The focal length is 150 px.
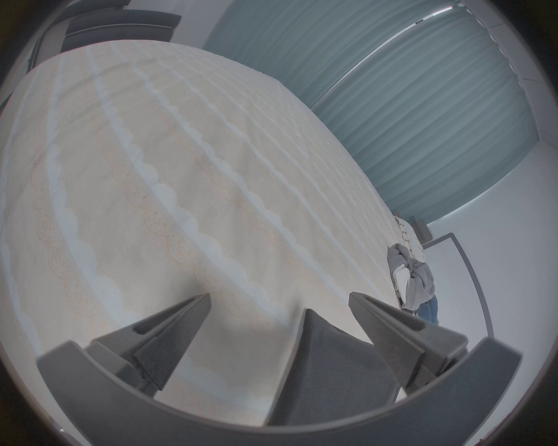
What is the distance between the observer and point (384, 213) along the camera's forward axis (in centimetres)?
76.6

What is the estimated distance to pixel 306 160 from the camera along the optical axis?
1.061 ft

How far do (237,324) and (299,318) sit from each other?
6.4 cm

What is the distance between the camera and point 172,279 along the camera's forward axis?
0.284ft

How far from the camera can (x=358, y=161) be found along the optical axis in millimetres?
1275

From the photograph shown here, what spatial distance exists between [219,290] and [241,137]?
210 mm

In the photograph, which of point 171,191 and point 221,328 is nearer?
point 221,328

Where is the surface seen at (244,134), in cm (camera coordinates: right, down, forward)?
(-5.5, -14.2, 21.7)

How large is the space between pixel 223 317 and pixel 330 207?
0.26 m

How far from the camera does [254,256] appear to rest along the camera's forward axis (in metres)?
0.14

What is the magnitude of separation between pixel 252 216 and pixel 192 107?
19.3 cm

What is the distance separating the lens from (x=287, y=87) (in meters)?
1.12

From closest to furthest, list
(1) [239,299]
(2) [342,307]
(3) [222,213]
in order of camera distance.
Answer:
(1) [239,299] < (3) [222,213] < (2) [342,307]

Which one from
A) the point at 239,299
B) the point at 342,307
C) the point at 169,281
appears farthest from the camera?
the point at 342,307

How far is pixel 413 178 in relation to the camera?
3.684ft

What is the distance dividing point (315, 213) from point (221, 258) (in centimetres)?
16.9

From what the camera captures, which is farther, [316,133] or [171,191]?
[316,133]

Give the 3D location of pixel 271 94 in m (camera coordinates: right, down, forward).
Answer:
(-0.028, -0.508, 0.480)

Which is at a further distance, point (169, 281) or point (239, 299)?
point (239, 299)

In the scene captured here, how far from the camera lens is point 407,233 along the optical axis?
0.95 meters

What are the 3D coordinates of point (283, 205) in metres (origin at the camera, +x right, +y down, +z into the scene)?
(0.007, -0.024, 0.198)

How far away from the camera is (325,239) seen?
0.23 m

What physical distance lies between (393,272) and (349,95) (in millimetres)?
1415
